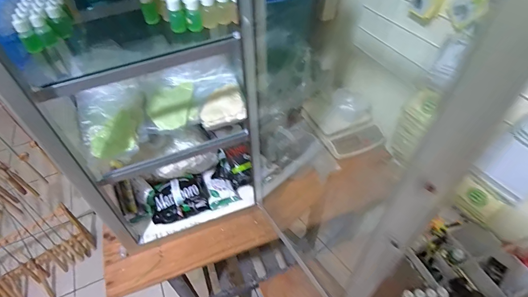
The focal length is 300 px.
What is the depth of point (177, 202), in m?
0.677
